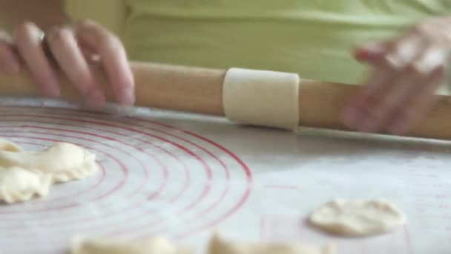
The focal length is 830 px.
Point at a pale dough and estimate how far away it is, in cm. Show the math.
Pixel: (357, 217)
Opposite edges: (309, 217), (404, 217)
Apparent span = 404 − 309 = 95 px
True span ≈ 7.3 cm
Depth = focal length × true span ÷ apparent span = 830 × 7.3 ÷ 95 = 63.8 cm
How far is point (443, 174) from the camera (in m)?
0.733
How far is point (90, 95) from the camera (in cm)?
81.6
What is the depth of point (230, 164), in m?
0.731
